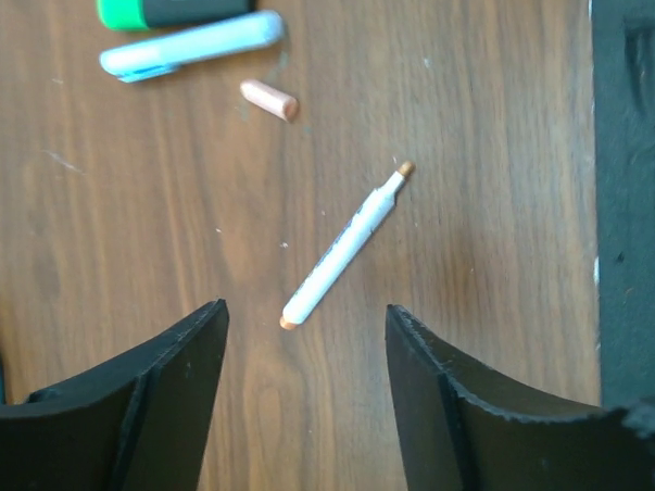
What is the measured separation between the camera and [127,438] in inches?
2.89

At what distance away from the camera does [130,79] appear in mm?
264

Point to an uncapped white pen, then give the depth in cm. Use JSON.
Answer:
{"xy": [343, 246], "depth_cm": 22.9}

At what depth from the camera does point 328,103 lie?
22.7cm

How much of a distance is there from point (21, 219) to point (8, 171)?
1.62 inches

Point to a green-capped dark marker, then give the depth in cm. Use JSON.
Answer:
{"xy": [175, 1], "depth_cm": 24.2}

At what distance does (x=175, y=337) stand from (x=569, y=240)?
0.171 metres

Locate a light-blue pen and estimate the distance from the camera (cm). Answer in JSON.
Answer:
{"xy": [191, 45], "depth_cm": 23.7}

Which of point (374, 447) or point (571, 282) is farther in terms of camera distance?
point (374, 447)

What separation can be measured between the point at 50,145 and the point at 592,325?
0.368m

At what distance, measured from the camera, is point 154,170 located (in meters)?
0.277

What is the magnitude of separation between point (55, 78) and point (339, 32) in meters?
0.222

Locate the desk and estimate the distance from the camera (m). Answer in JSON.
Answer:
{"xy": [93, 218], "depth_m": 0.303}

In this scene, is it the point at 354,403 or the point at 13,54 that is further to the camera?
the point at 13,54

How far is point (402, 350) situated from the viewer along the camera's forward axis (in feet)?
0.376

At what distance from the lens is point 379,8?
21.2 centimetres

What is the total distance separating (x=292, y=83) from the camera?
0.234 meters

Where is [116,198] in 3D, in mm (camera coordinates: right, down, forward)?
(-147, -33, 293)

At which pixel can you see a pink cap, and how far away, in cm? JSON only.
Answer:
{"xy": [269, 99], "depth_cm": 23.0}

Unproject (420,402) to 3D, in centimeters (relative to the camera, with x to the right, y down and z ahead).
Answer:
(2.0, 3.4, 9.3)

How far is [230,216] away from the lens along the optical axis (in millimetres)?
258

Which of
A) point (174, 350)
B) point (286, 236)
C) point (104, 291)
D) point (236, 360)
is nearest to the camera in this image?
point (174, 350)
